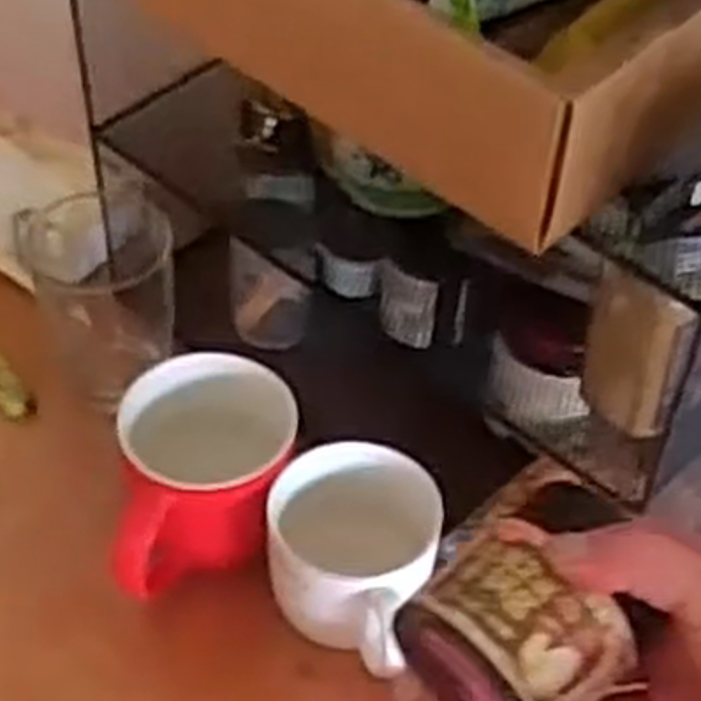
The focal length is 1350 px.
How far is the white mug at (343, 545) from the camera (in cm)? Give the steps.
Edges: (371, 442), (373, 676)
True size ≈ 12.1 cm
Apparent size = √((373 − 371)² + (676 − 442)²) = 234 px
Distance = focal length × true size / apparent size = 1350 × 12.1 / 234 = 69.8 cm
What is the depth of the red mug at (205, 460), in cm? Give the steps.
Edges: (205, 352), (205, 572)
True size ≈ 11.6 cm
Apparent size = 572 − 352 = 220 px
Distance = focal length × true size / apparent size = 1350 × 11.6 / 220 = 71.2 cm
